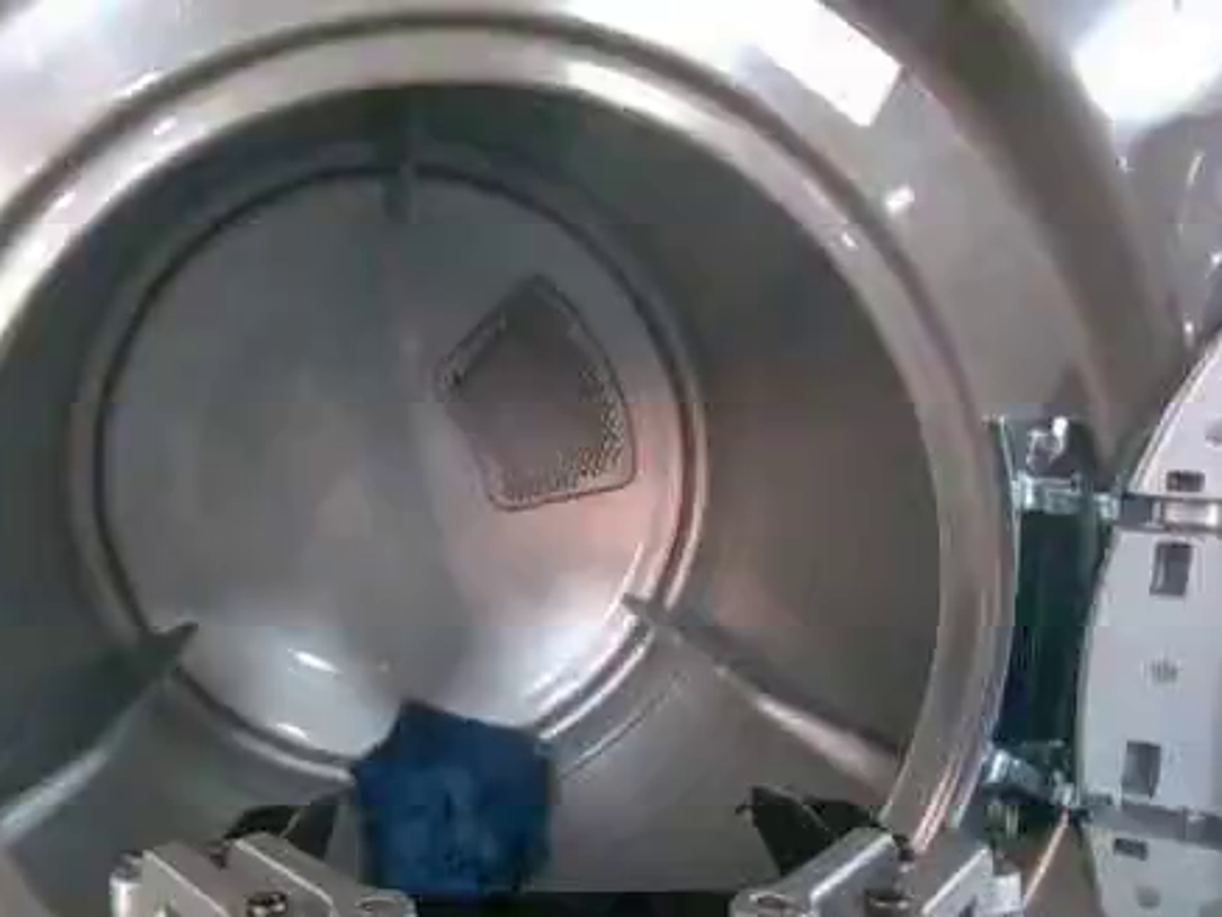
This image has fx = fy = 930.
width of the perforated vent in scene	2.3 cm
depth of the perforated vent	13.7 cm
